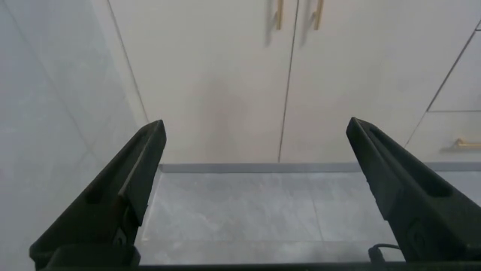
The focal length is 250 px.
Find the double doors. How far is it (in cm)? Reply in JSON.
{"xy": [225, 83], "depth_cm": 60.9}
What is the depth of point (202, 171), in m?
0.89
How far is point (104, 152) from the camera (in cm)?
53.5
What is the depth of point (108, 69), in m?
0.54
